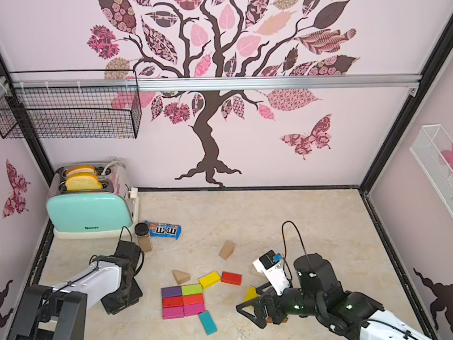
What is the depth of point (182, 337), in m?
0.881
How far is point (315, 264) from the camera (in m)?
0.616
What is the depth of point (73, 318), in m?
0.475
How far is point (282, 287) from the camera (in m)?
0.704
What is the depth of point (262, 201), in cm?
120.7
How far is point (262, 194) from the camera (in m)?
1.221
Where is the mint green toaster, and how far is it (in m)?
(89, 198), 0.970 m
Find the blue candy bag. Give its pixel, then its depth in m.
(159, 229), 1.100 m
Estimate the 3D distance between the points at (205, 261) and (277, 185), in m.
0.451
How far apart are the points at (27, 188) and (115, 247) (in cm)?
34.8
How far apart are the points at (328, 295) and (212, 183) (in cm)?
73.1
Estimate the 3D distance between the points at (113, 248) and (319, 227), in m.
0.706
